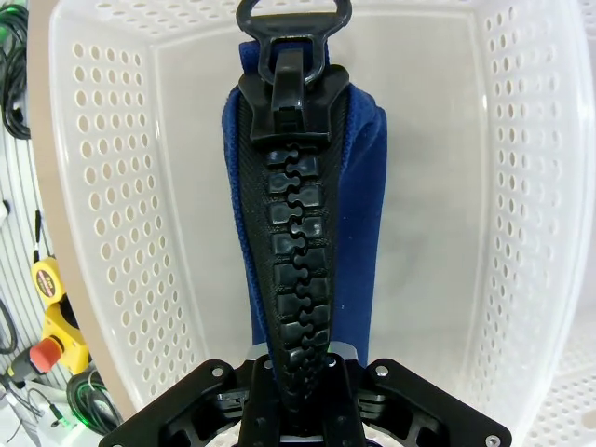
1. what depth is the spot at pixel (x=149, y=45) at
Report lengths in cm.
Approximately 16.3cm.
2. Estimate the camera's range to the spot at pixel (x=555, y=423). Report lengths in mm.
164mm, roughly.
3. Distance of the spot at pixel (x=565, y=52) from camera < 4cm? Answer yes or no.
no
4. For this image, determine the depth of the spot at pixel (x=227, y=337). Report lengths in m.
Looks like 0.217m.
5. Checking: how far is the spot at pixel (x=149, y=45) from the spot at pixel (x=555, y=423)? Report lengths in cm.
They're about 36.9cm apart.
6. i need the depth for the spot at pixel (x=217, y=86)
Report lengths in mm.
Depth: 172mm.
